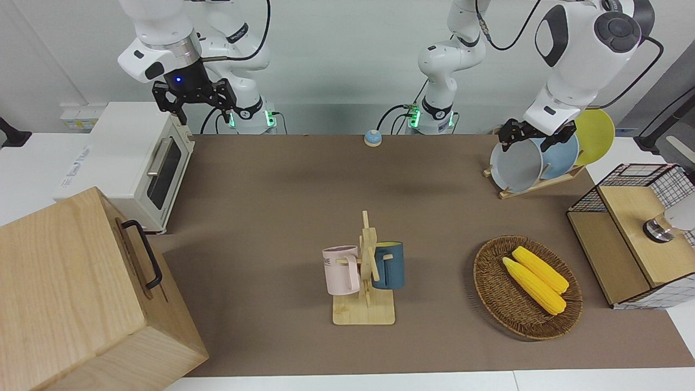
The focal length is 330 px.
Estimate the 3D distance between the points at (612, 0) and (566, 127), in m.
0.250
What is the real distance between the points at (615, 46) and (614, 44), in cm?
0.4
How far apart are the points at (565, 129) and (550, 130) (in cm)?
15.5
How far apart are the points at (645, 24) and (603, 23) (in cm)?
12.9
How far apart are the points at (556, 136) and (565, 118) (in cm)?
17.4
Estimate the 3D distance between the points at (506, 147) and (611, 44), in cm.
32.3
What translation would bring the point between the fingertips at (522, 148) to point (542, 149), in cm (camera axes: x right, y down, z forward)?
4.4, 0.4, -1.1
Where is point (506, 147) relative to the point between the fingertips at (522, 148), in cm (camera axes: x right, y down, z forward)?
-4.9, 0.0, -1.8
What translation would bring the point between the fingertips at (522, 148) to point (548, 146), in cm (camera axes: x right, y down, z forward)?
4.7, 0.0, -2.9
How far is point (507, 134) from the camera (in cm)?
75.6
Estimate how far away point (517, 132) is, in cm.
77.1
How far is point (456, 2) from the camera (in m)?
1.018
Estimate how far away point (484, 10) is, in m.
1.012
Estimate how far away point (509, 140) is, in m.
0.782
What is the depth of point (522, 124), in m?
0.740
